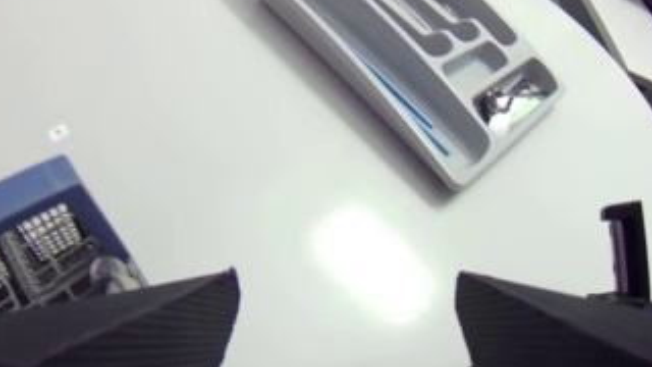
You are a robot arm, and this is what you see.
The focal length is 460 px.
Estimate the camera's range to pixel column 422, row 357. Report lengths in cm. ~36.6 cm
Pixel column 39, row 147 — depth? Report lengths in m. ~0.369 m
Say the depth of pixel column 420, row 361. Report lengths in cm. ~36.3 cm
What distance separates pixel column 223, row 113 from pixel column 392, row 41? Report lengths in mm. ~210 mm
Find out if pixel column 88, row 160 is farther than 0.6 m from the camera nope
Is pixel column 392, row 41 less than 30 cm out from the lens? nope
